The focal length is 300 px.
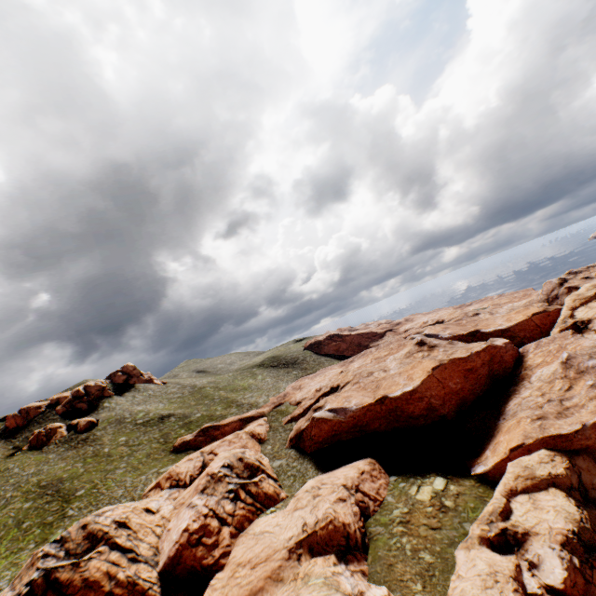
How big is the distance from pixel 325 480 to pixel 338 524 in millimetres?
6934

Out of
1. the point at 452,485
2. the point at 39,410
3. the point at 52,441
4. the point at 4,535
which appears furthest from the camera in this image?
the point at 39,410

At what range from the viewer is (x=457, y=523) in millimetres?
29703

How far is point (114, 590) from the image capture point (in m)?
26.4

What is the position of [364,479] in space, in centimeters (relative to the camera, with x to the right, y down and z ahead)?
(806, 2192, 3606)

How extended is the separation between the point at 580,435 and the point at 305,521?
93.2 feet

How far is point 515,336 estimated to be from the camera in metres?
60.8

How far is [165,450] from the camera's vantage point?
54406 mm

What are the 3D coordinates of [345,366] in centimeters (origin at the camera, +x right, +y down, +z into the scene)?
(1186, 1726, 7512)

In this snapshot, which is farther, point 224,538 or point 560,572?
point 224,538

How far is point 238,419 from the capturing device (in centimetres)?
5728

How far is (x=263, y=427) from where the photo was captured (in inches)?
2153

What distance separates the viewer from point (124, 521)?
3244 cm

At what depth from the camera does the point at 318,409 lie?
49.4m

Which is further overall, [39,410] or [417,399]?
[39,410]

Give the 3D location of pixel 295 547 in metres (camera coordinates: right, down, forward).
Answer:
(-0.22, 23.35, 27.94)

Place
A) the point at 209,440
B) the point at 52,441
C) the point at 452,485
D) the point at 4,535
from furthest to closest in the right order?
the point at 52,441
the point at 209,440
the point at 4,535
the point at 452,485

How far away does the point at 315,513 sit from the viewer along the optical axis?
30.4m

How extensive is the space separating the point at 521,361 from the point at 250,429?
1909 inches

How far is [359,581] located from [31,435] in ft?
246

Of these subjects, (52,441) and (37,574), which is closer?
(37,574)

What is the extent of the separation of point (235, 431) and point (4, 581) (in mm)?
31511

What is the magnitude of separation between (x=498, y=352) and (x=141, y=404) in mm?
78609
